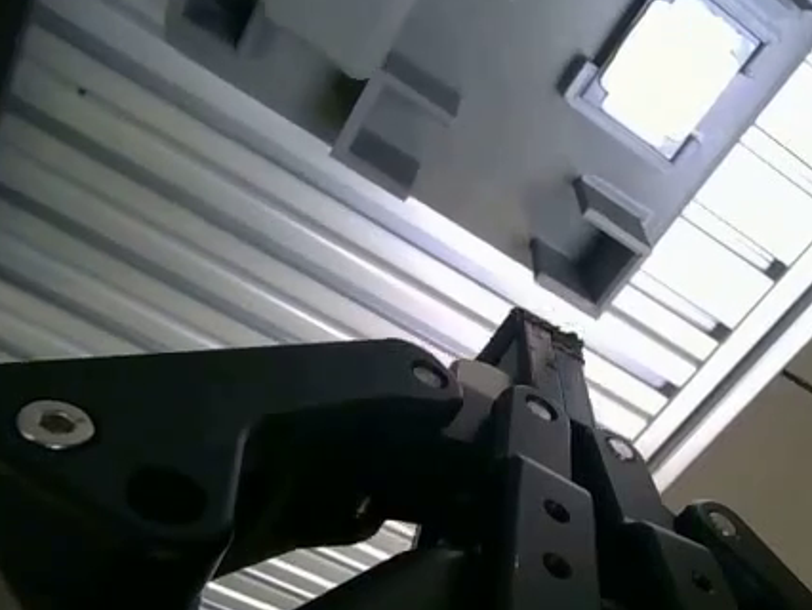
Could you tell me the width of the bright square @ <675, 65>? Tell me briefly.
The bright square @ <675, 65> has a width of 4.2 centimetres.
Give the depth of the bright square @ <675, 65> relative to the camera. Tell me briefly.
Seen from the camera, the bright square @ <675, 65> lies at a depth of 28.7 centimetres.
